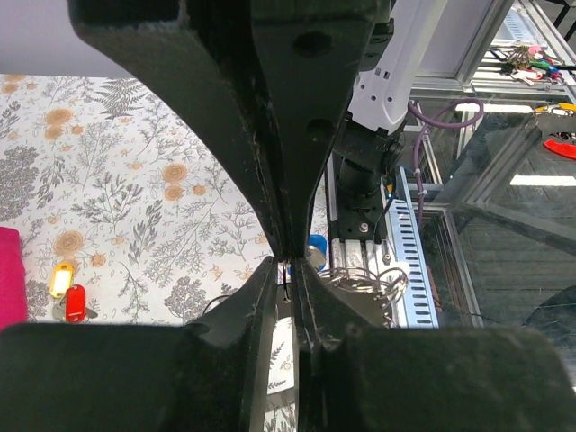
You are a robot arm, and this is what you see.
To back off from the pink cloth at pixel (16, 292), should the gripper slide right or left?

Right.

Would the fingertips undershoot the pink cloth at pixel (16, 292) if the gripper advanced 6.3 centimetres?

Yes.

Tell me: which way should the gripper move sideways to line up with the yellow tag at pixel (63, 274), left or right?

Left.

